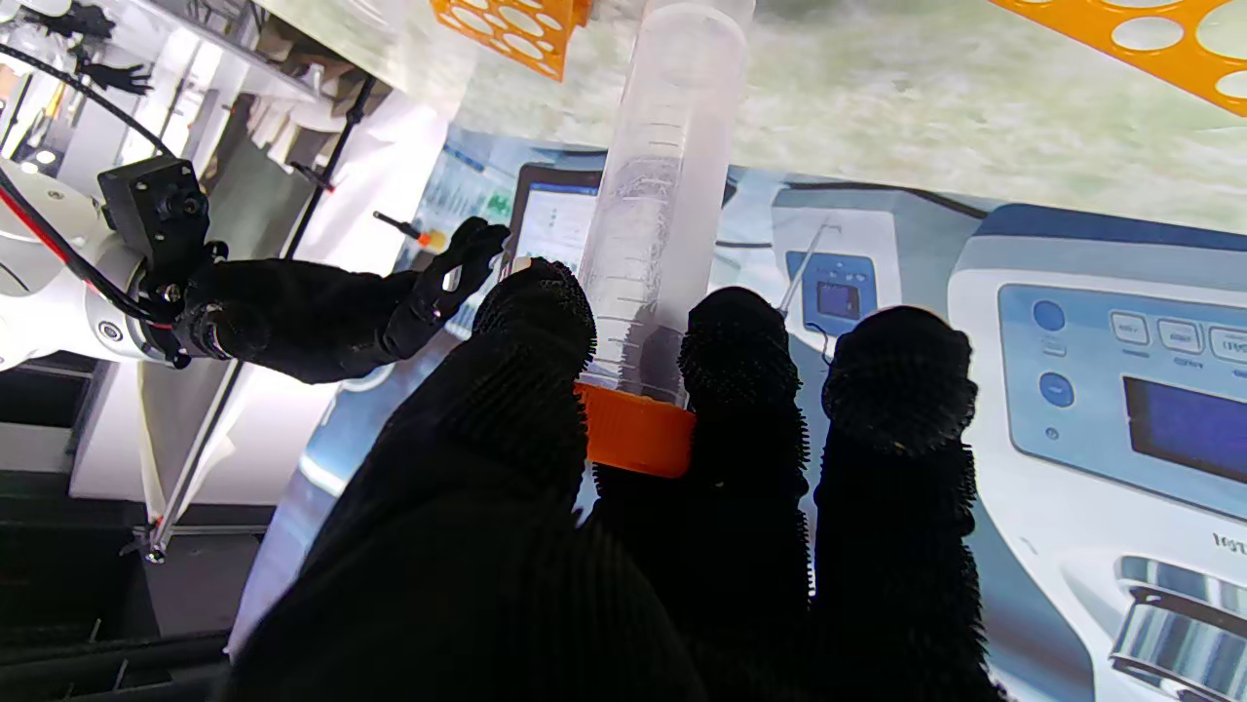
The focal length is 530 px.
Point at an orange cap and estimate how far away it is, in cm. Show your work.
Location: (638, 425)
Opposite edges: (623, 468), (638, 396)
Size in the image = √((638 − 623)² + (468 − 396)²) = 74 px
Physical size ≈ 1.5 cm
Distance = focal length × physical size ÷ size in the image = 530 × 1.5 ÷ 74 = 10.7 cm
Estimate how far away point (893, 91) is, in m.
0.332
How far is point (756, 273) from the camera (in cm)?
67.9
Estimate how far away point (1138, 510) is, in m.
0.426
